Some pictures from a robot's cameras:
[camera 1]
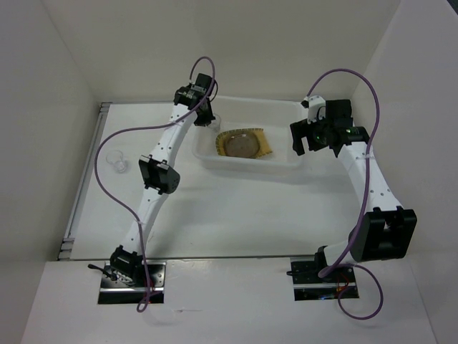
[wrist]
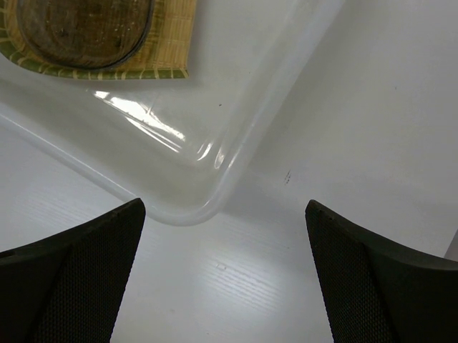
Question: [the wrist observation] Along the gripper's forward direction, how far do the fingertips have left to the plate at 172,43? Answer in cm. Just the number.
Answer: 21.2

